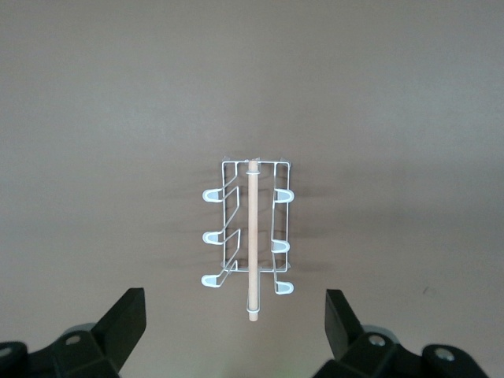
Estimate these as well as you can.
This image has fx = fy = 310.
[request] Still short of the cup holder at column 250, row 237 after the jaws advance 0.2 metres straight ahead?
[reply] Yep.
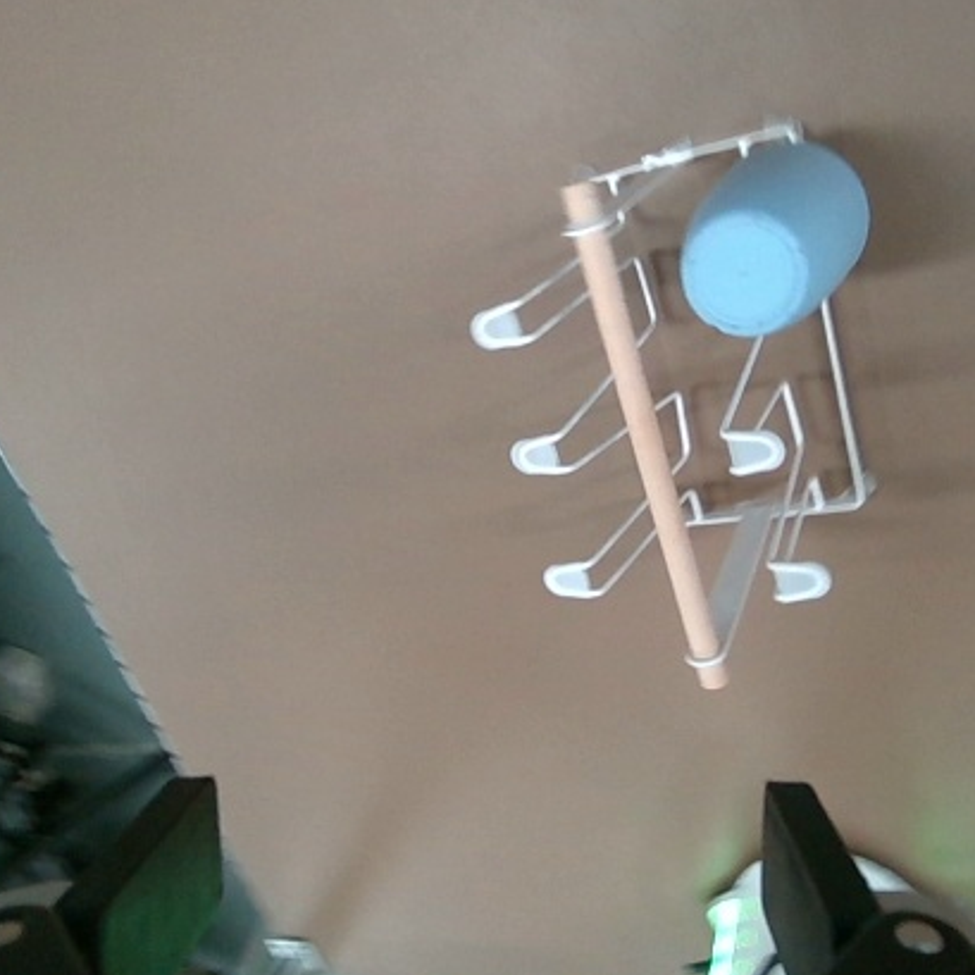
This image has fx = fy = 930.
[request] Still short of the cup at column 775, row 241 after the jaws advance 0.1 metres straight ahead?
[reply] Yep.
